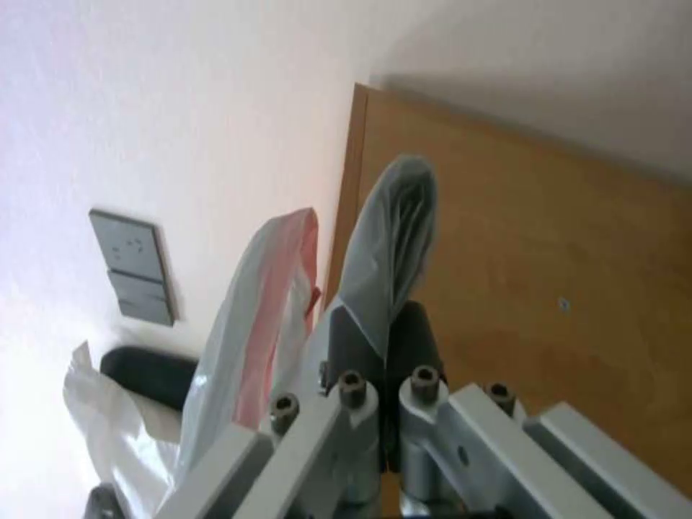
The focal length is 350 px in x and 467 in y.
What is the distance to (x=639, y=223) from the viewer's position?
0.306 meters

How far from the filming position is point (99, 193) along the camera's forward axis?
45.9 cm

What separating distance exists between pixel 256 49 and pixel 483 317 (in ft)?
0.891

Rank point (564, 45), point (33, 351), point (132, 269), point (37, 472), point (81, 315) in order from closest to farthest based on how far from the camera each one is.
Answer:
point (564, 45) < point (132, 269) < point (81, 315) < point (33, 351) < point (37, 472)

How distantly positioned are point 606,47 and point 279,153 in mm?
317

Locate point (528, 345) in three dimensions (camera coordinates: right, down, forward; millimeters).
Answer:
(109, 38, 212)

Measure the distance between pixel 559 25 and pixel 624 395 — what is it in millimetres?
227

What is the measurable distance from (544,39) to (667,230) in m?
0.169

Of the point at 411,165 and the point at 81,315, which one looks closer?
the point at 411,165

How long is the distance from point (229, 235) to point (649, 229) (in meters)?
0.456

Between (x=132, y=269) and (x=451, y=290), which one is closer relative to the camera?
(x=451, y=290)

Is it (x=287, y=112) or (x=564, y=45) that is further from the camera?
(x=287, y=112)

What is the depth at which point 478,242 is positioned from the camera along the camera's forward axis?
0.250 m

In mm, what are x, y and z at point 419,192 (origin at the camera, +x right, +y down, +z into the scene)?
(26, -19, 130)

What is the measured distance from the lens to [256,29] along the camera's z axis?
32.2 cm

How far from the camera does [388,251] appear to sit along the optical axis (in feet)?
0.401

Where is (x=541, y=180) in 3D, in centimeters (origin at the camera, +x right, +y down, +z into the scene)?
(17.1, -5.3, 30.9)

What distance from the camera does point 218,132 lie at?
15.26 inches

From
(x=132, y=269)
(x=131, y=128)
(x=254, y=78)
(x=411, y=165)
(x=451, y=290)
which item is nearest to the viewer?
(x=411, y=165)

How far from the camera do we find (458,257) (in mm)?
237

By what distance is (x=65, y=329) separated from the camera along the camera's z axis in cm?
65.4

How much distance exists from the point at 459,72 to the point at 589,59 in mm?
110

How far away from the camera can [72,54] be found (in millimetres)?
356
